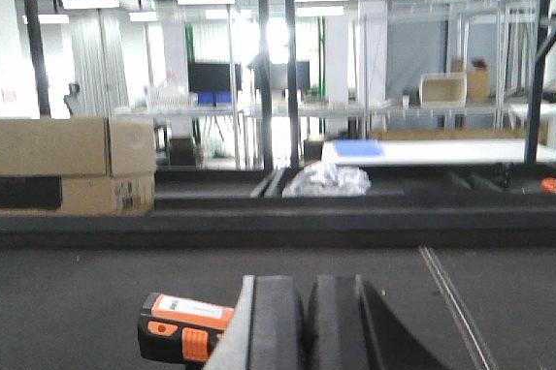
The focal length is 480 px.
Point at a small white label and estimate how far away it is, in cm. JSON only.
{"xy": [171, 303], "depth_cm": 42.6}
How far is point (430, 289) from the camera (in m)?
0.845
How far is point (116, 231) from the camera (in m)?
1.066
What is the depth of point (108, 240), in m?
1.071
